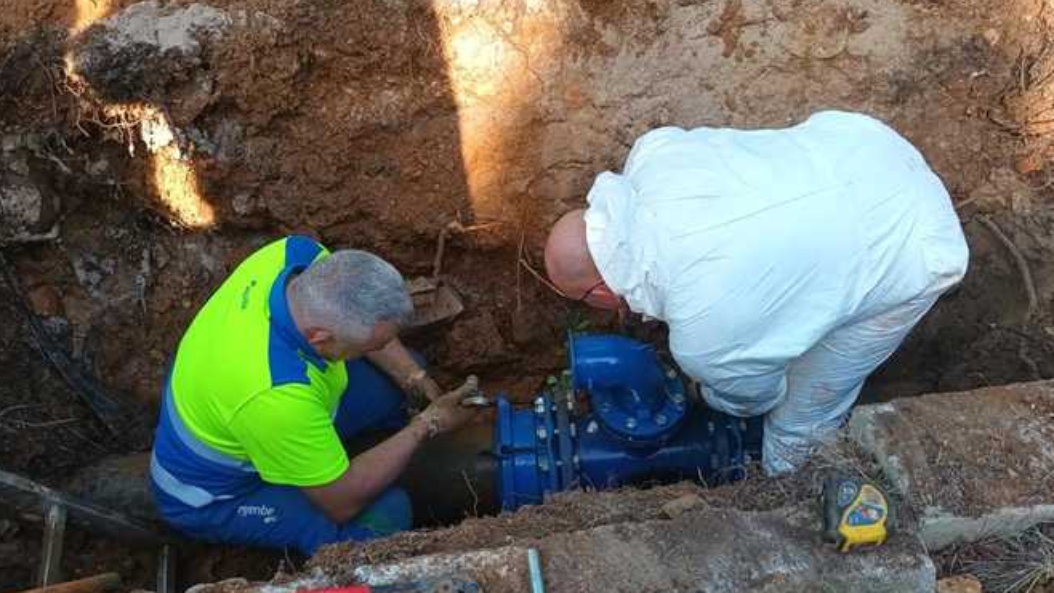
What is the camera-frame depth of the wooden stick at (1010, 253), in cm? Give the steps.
Opposite edges: (979, 212), (1034, 317)
Real size parallel to the image plane ≈ 43.7 cm
Apparent size = √((1034 − 979)² + (317 − 212)²) = 119 px
Focal length ≈ 880 px
Depth = focal length × real size / apparent size = 880 × 43.7 / 119 = 323.2 cm
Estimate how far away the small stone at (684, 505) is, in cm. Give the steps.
Opposite edges: (661, 511), (704, 498)
Real size parallel to the image plane ≈ 11.6 cm
Apparent size = √((704 − 661)² + (511 − 498)²) = 45 px
Depth = focal length × real size / apparent size = 880 × 11.6 / 45 = 226.8 cm
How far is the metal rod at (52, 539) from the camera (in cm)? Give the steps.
Opposite edges: (55, 503), (46, 586)
Real size parallel to the image plane ≈ 28.0 cm
Apparent size = √((55 − 46)² + (586 − 503)²) = 83 px
Depth = focal length × real size / apparent size = 880 × 28.0 / 83 = 296.9 cm
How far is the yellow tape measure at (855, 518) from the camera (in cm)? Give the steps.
Opposite edges: (846, 476), (846, 551)
Real size parallel to the image plane ≈ 17.7 cm
Apparent size = 551 − 476 = 75 px
Depth = focal length × real size / apparent size = 880 × 17.7 / 75 = 207.7 cm
